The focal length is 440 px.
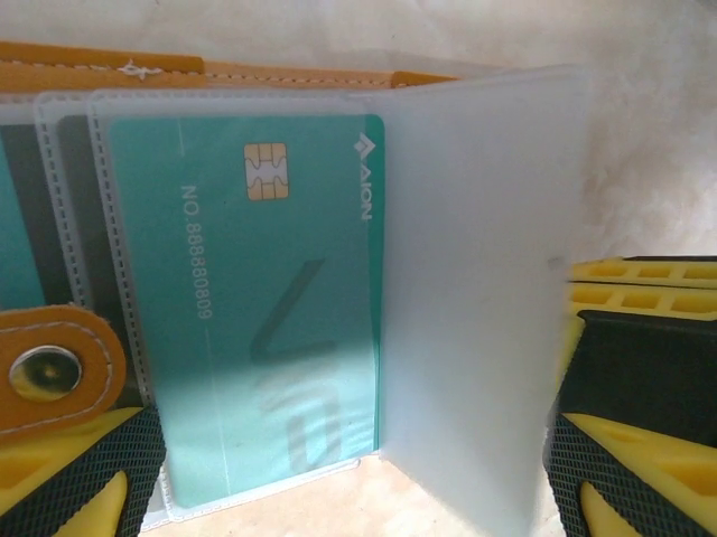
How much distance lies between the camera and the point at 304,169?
0.092m

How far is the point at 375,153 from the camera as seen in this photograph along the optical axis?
9.9 cm

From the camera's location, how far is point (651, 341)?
9.2 cm

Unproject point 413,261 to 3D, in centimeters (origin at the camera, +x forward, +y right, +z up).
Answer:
(10.2, 1.4, 0.3)

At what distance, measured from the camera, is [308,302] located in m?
0.100

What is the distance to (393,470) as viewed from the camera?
145mm

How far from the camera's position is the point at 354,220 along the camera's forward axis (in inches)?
3.96

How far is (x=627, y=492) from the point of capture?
2.70 inches

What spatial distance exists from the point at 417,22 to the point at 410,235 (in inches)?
2.22

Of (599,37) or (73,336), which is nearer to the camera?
(73,336)

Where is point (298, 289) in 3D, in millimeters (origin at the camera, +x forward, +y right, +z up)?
(98, -12, -4)

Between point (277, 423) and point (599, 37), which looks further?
point (599, 37)

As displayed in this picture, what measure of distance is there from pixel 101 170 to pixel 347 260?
0.052 meters

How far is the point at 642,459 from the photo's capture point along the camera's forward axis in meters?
0.070

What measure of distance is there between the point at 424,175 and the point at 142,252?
2.29 inches

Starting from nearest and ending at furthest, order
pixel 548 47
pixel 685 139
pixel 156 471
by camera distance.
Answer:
pixel 156 471, pixel 548 47, pixel 685 139

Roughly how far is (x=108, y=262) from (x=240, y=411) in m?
0.043

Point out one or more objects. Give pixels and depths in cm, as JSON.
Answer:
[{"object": "teal credit card", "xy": [258, 302], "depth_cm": 9.3}]
